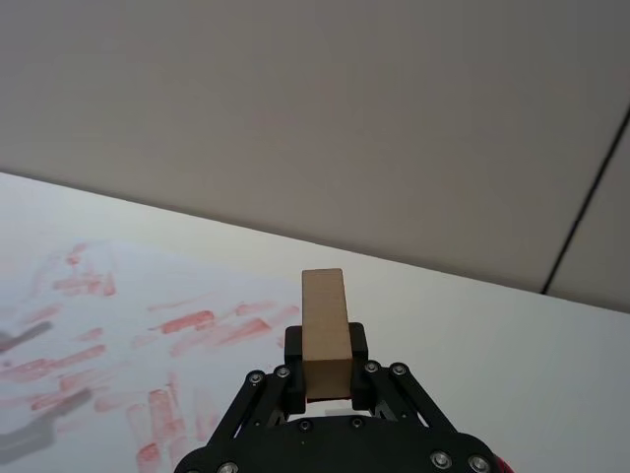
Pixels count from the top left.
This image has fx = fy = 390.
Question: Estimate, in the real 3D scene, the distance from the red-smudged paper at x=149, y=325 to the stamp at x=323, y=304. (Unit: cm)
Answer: about 23.5 cm

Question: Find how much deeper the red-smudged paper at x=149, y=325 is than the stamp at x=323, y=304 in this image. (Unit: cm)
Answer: about 17.5 cm

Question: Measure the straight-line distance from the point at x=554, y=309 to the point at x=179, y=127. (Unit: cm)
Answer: about 43.1 cm

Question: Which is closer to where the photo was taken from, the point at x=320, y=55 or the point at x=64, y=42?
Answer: the point at x=320, y=55

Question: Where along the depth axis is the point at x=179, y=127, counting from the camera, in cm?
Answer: about 43.0 cm

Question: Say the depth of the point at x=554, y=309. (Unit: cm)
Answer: about 36.8 cm

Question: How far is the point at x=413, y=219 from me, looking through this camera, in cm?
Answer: about 39.2 cm

